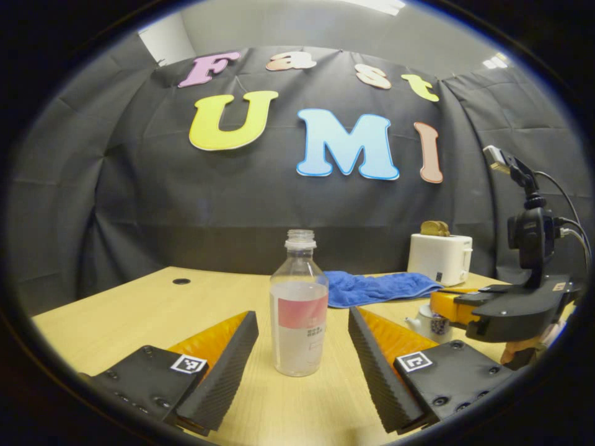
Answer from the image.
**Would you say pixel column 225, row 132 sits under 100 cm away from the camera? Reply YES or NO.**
YES.

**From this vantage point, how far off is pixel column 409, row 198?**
60 cm.

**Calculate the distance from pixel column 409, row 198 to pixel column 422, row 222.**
11 cm.

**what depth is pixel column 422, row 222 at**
60 cm.

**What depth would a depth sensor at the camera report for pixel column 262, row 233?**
60 cm.

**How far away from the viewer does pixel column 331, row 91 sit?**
59 cm.

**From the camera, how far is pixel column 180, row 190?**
61 cm.

